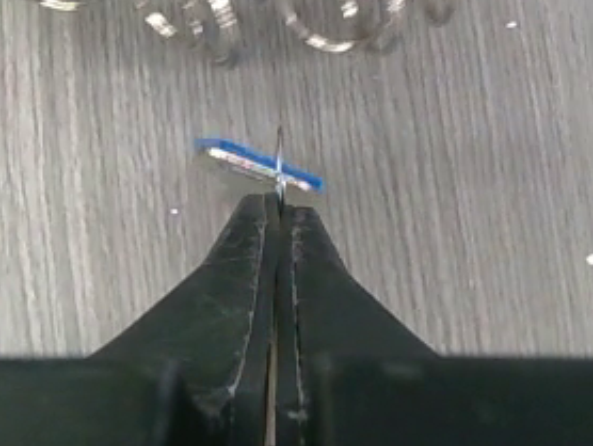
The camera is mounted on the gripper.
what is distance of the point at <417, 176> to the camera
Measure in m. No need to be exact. 0.26 m
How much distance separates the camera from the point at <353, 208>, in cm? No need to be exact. 26 cm
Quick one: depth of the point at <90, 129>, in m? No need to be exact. 0.25 m
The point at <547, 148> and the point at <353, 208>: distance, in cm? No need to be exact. 7 cm
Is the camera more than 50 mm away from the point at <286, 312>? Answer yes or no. yes
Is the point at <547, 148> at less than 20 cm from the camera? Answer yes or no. no
